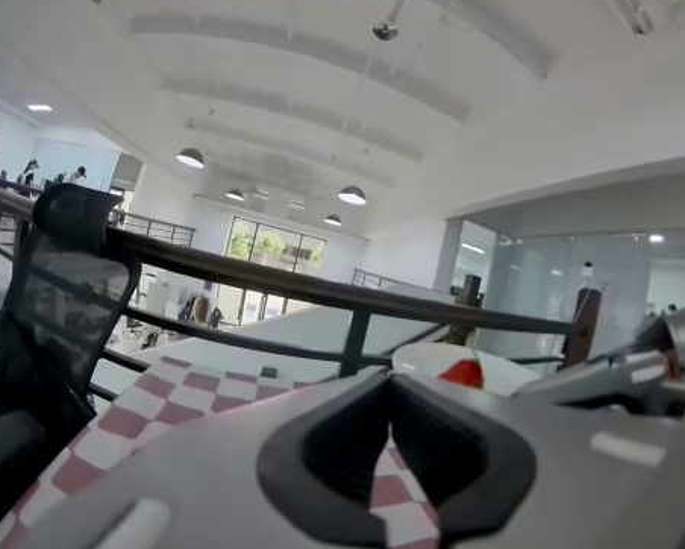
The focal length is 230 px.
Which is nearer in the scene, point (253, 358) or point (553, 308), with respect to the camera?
point (253, 358)

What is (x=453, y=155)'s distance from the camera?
292.1 centimetres

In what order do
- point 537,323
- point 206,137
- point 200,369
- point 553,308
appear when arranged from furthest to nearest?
1. point 206,137
2. point 553,308
3. point 537,323
4. point 200,369

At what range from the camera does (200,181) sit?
504.8 cm

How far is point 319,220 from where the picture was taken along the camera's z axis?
5.510m

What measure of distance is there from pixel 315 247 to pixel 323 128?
8.932 feet

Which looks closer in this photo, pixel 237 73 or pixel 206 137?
pixel 237 73

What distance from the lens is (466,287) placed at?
7.904ft

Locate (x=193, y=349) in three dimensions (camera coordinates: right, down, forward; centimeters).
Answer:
(-128.2, 63.9, 180.4)

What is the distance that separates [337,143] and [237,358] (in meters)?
3.892

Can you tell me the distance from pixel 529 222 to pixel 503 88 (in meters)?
2.116

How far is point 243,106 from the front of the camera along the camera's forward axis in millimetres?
3373

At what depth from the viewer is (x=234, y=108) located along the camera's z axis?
11.211 ft

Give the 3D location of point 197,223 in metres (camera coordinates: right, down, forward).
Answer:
(-3.481, -1.156, 5.094)

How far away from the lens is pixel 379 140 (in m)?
3.639

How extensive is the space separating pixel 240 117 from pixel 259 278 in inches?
178.17

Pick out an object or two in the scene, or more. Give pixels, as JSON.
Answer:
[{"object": "plate", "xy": [425, 360]}]

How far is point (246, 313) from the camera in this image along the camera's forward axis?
5.497 metres
